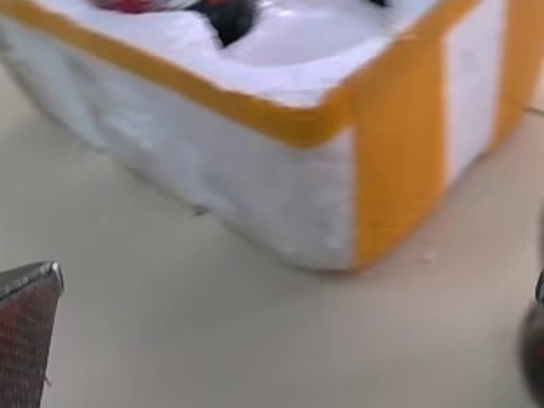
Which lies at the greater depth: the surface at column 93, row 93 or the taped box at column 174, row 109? the surface at column 93, row 93
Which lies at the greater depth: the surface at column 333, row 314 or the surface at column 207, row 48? the surface at column 333, row 314
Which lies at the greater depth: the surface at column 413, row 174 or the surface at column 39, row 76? the surface at column 39, row 76
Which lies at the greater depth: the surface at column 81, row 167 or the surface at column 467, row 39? the surface at column 81, row 167
